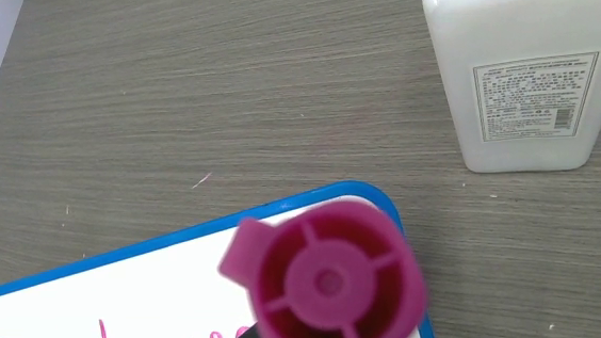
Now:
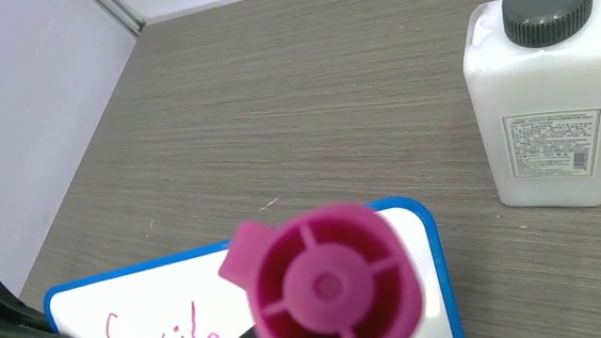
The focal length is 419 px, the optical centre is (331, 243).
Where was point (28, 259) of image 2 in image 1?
out of view
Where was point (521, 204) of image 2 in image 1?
[490, 170]
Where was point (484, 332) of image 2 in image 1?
[454, 320]
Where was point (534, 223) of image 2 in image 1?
[505, 191]
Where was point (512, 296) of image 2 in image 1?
[483, 278]
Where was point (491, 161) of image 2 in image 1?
[457, 123]
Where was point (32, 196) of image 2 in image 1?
out of view
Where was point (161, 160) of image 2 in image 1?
[72, 133]
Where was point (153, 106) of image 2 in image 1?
[57, 67]
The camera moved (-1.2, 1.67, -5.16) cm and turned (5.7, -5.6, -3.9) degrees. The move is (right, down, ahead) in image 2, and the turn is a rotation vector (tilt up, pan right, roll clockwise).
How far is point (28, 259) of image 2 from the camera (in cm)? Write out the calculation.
Same point in image 1: out of view, so can't triangulate
Depth by eye ≈ 67.1 cm
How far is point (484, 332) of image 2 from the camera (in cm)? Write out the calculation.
Same point in image 1: (454, 320)
Lens distortion: small
Without the rotation = (454, 320) rotated by (-5.7, 5.6, 3.9) degrees = (496, 378)
Shift in y = 378 - 332 = 46 px
Pixels from centre = 378 - 243 = 135 px
Depth = (focal length × move down - pixels from centre × move ahead) / shift = (419 × 1.67 - 135 × (-5.16)) / 46 = (699.73 - (-696.6)) / 46 = 1396.33 / 46 = 30.4 cm
